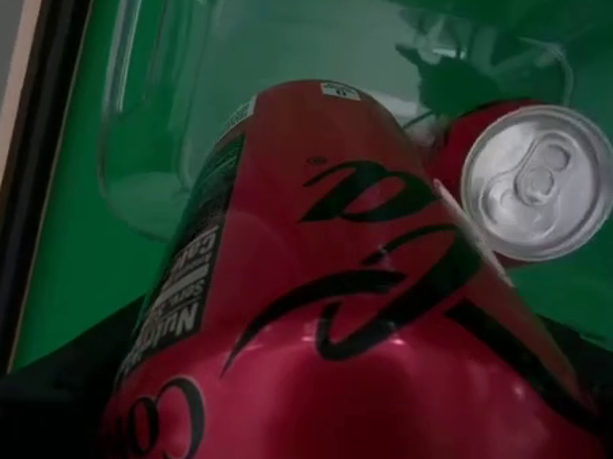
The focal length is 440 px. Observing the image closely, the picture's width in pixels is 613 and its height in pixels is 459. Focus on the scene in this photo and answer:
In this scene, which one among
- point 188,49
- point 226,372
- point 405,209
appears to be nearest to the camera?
point 226,372

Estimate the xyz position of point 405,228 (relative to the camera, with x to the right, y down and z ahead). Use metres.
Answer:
(0.015, 0.000, 0.070)

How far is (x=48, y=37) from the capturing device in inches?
9.88

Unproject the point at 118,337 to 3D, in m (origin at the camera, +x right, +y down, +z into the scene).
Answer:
(-0.032, 0.019, 0.073)

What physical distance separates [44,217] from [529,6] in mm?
336

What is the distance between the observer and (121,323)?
0.079 m

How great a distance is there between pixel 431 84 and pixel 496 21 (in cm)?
5.5

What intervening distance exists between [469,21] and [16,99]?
0.283 metres

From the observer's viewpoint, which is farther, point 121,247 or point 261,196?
point 121,247

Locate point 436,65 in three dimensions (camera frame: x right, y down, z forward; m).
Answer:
(0.081, -0.103, 0.284)

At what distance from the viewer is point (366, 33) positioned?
279 mm

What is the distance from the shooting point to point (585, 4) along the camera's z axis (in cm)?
28.7

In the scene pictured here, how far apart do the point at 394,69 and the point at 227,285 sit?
25.4 centimetres

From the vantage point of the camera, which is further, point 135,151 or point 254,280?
point 135,151

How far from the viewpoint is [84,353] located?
66 mm

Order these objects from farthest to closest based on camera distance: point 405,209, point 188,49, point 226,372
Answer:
point 188,49
point 405,209
point 226,372

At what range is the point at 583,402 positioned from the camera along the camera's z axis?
62mm

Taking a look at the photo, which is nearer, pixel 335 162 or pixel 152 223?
pixel 335 162

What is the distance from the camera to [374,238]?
67 millimetres

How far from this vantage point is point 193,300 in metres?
0.063

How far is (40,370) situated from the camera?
0.061m

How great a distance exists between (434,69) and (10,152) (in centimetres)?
26.9
